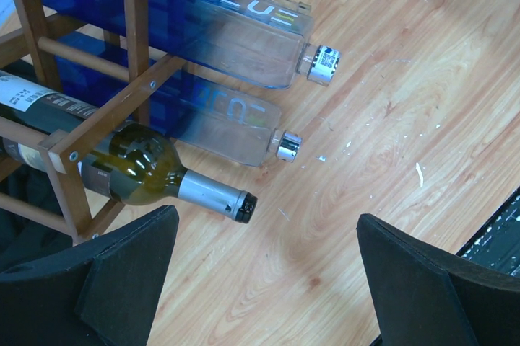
the black cloth at 10,241 is the destination; in depth from the camera, the wine bottle at 133,171 goes farther
Camera depth of the black cloth at 10,241 relative to the wine rack at 63,147: farther.
As viewed by the camera, the gripper fingers sit, relative to the wine rack at 63,147, on the right.
The sideways direction that takes the gripper toward the wine bottle at 133,171 is left.
To come in line with the gripper, the black cloth at 10,241 has to travel across the image to the right.
the on-screen vertical direction for getting the wine rack at 63,147 to the black cloth at 10,241 is down
